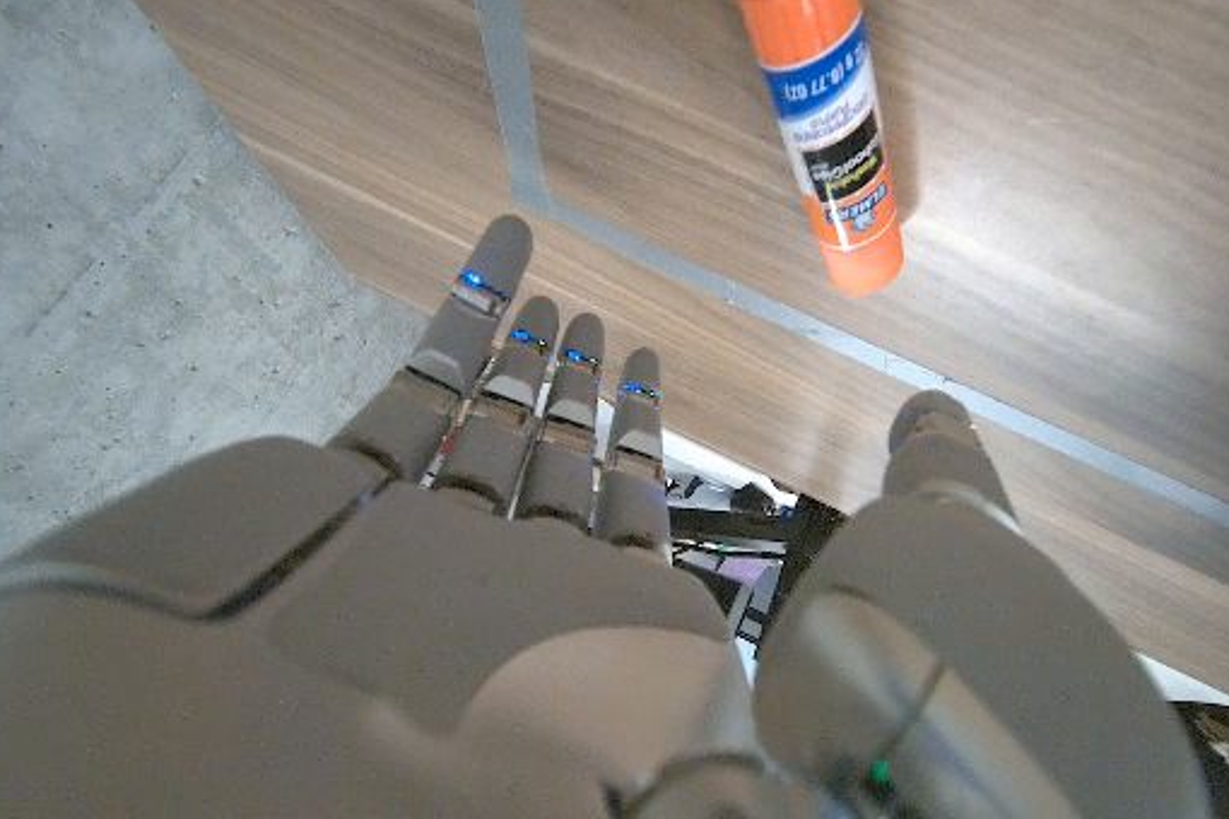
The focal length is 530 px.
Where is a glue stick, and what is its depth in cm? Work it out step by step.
Location: (827, 116)
Edges: (780, 129), (879, 110)
Apparent span = √((879 - 780)² + (129 - 110)²) = 101 px
True span ≈ 2.6 cm
Distance = focal length · true span / apparent span = 530 · 2.6 / 101 = 13.6 cm
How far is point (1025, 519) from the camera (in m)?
0.355
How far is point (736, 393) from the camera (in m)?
0.377
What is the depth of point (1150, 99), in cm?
13.0
